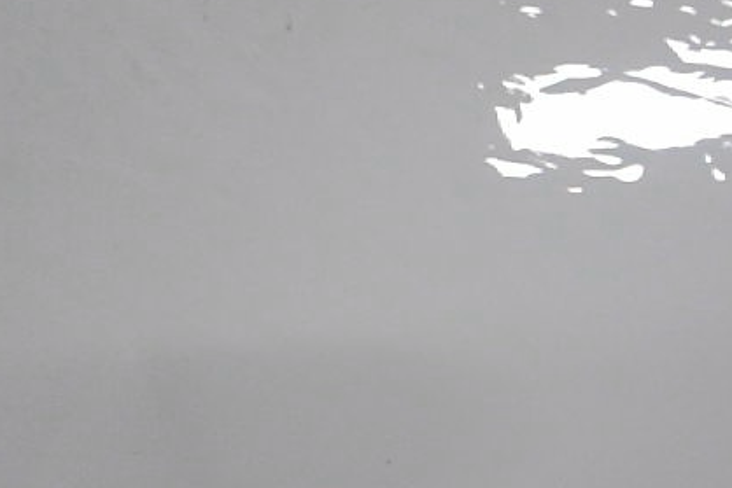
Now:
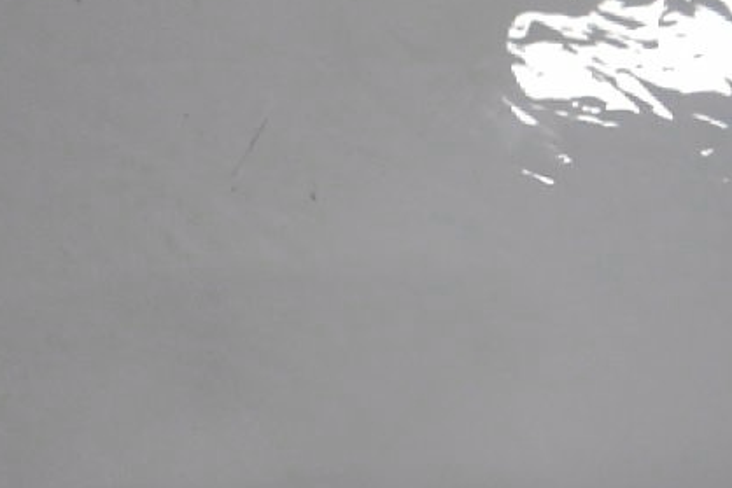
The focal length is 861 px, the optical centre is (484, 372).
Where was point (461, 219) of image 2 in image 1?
[449, 57]
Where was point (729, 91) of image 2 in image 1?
out of view
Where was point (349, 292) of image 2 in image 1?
[327, 127]
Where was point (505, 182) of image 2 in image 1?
[496, 22]
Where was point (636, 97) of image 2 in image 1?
out of view
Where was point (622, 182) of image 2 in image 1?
[619, 27]
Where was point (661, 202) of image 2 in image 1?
[658, 47]
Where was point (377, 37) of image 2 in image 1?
out of view
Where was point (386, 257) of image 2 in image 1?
[368, 93]
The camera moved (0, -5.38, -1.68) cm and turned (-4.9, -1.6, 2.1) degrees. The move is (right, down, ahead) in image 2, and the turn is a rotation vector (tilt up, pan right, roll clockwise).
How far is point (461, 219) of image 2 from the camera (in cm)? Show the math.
Match in image 1: (449, 57)
Lens distortion: small
With the camera's turn undone = (449, 57) rotated by (4.9, 1.6, -2.1) degrees = (459, -28)
Parallax in y = -28 - 219 = -247 px
Pixels from centre = -28 - 372 = -400 px
Depth = (focal length × move down - pixels from centre × move ahead) / parallax = (861 × (-5.38) - (-400) × (-1.68)) / (-247) = (-4632.18 - 672) / (-247) = -5304.18 / (-247) = 21.5 cm
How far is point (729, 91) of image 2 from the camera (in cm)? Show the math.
Match in image 1: out of view, so can't triangulate
Depth ≈ 21.6 cm
